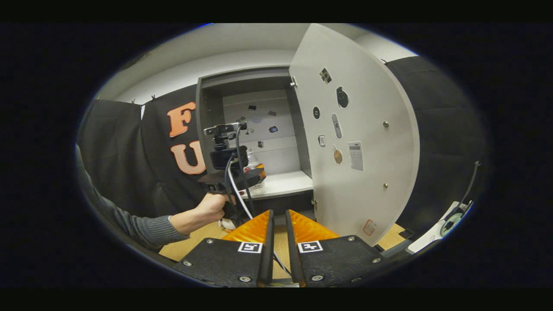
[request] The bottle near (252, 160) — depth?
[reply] 801 millimeters
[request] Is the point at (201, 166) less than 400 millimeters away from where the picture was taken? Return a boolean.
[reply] false
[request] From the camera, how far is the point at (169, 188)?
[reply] 802 millimeters
